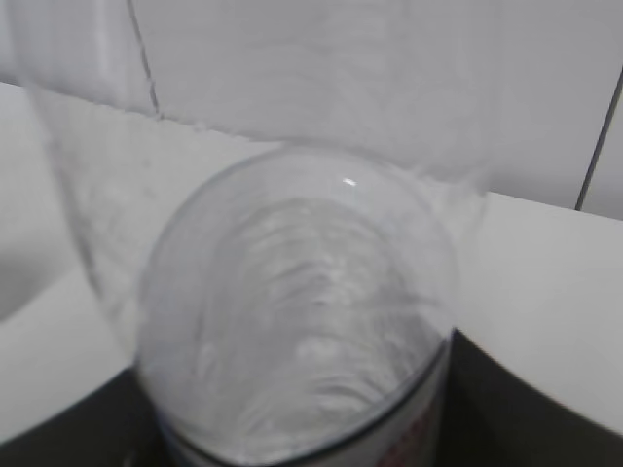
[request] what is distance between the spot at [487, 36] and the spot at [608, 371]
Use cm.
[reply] 21.6
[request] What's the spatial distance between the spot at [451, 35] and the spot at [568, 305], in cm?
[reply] 19.1
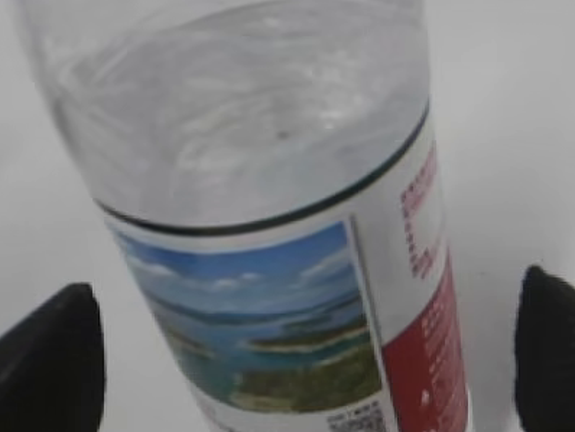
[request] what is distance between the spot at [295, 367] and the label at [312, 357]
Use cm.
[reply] 0.4
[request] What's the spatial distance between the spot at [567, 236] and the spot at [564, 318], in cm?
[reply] 16.8
